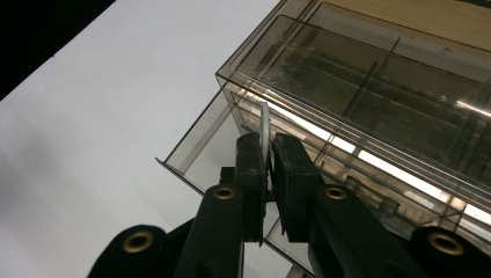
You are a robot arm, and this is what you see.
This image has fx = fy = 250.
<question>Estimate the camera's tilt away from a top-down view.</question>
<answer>~26°</answer>
